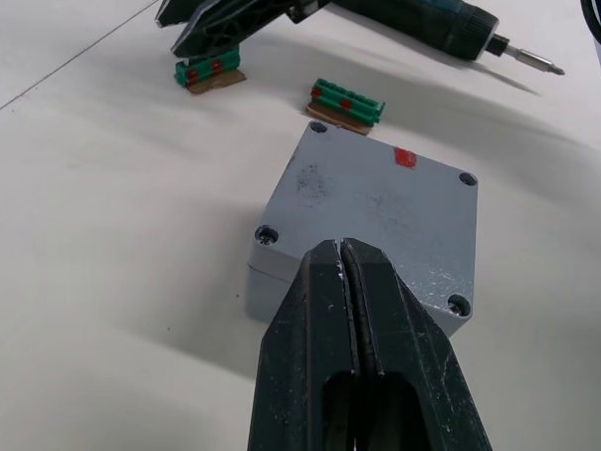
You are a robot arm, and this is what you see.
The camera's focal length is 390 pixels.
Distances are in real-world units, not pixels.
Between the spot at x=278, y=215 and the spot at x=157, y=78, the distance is 18.1 centimetres.
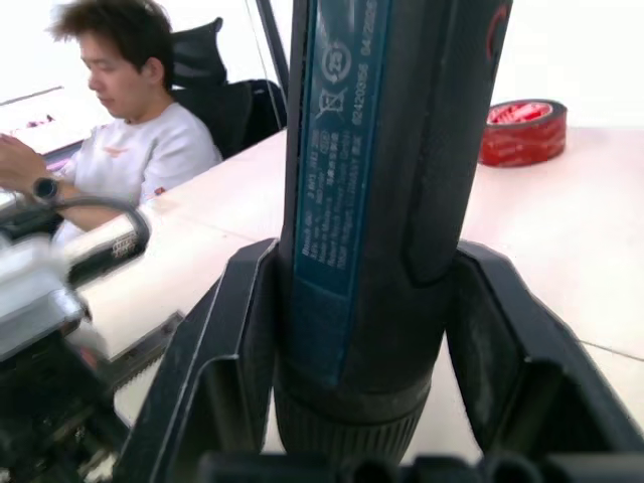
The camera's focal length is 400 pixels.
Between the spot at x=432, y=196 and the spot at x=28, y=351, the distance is 13.1 centimetres.
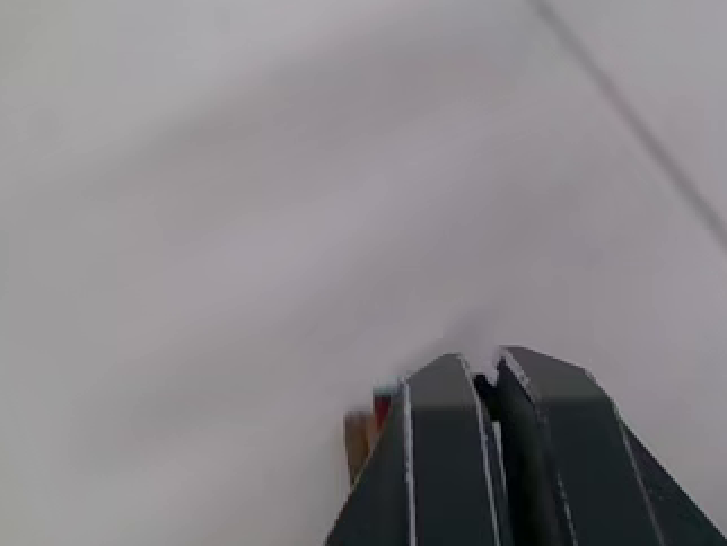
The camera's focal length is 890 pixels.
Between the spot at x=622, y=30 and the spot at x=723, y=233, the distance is 5.2 centimetres.
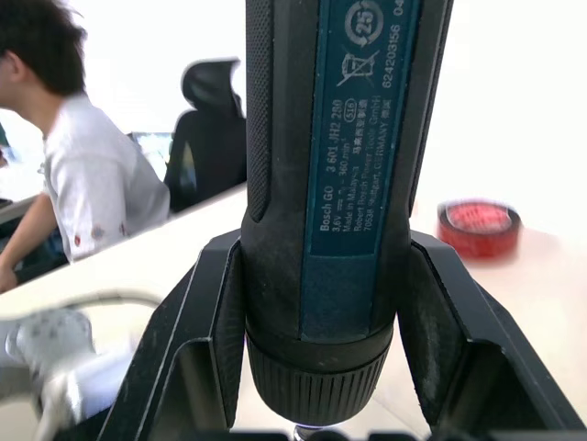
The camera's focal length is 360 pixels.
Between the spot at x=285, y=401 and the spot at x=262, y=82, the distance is 7.6 centimetres.
